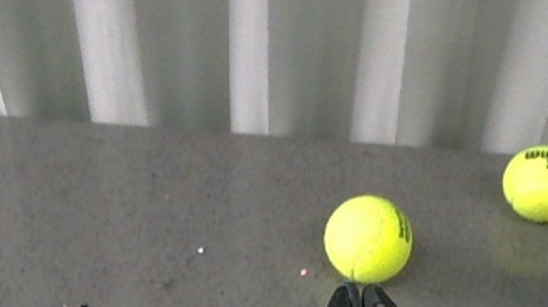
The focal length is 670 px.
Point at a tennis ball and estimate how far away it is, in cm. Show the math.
Pixel: (367, 233)
Edge pixels: (337, 208), (399, 270)
Size in the image = √((399 − 337)² + (270 − 208)²) = 88 px
Physical size ≈ 6.6 cm
Depth = focal length × physical size ÷ size in the image = 670 × 6.6 ÷ 88 = 50.2 cm
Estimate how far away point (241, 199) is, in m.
0.613
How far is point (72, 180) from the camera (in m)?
0.628
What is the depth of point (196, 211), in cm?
59.4
